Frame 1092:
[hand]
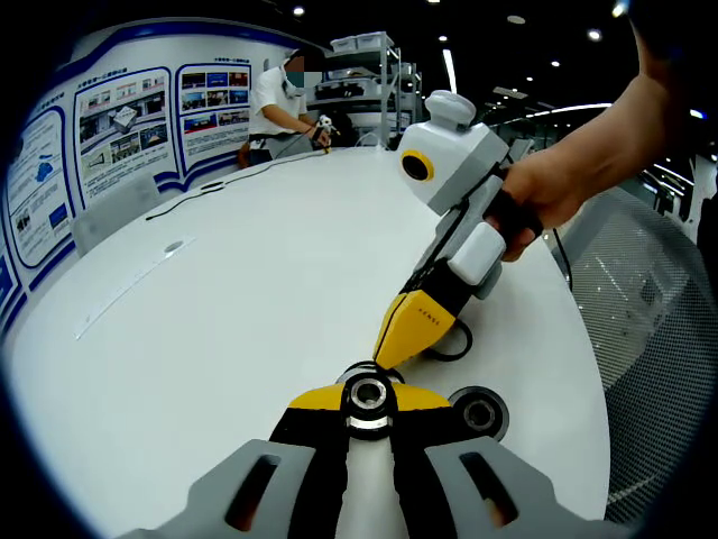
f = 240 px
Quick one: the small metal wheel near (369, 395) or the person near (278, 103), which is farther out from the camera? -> The person, I'd say.
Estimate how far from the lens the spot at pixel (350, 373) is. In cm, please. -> 13.2 centimetres from the camera.
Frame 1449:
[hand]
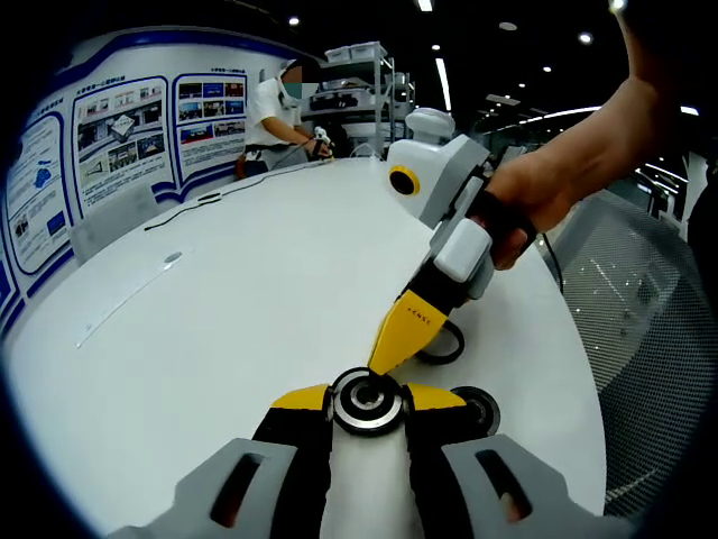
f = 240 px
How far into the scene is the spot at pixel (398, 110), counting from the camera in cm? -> Roughly 272.5 centimetres from the viewpoint.
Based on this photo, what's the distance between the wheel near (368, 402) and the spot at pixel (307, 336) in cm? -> I'd say 8.8 centimetres.
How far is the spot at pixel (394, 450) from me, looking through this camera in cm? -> The camera is 11.0 centimetres from the spot at pixel (394, 450).
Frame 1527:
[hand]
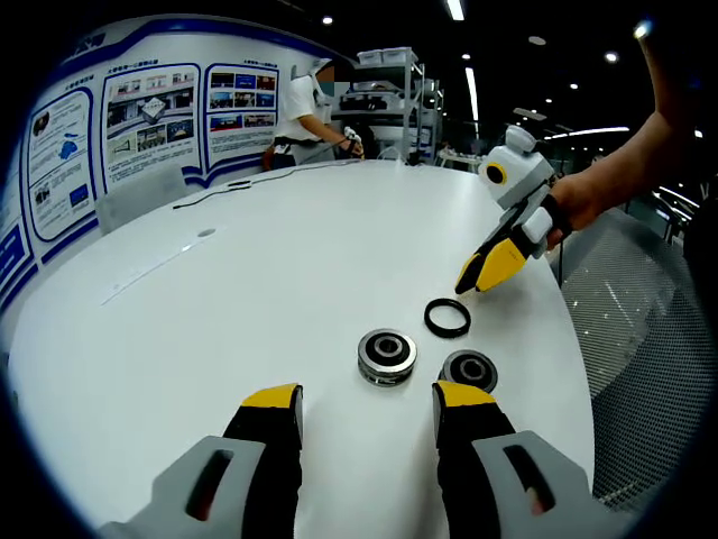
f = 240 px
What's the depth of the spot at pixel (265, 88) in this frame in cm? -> About 176.7 centimetres.
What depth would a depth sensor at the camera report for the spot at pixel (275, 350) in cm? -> Approximately 17.4 centimetres.
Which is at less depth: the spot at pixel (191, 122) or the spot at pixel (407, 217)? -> The spot at pixel (407, 217), I think.
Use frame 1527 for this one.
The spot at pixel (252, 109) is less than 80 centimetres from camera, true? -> no
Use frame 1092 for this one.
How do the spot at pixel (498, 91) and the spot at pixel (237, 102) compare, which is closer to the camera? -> The spot at pixel (237, 102) is closer.
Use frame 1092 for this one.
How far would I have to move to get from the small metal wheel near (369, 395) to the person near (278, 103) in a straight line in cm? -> Around 149.2 centimetres.
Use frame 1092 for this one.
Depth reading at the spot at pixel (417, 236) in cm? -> Roughly 31.3 centimetres.
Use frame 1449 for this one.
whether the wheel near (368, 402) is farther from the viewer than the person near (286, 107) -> no
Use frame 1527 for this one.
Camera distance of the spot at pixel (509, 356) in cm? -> Roughly 17.0 centimetres.
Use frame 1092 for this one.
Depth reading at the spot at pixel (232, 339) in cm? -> 17.0 centimetres.
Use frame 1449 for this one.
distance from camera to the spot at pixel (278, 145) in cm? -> Looks like 128.2 centimetres.
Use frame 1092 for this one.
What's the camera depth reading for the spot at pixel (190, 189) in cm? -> Looks like 163.5 centimetres.
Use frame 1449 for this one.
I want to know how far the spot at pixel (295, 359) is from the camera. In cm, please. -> I'd say 17.0 centimetres.
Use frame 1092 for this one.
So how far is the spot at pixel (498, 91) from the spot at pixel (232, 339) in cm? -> Roughly 632.2 centimetres.
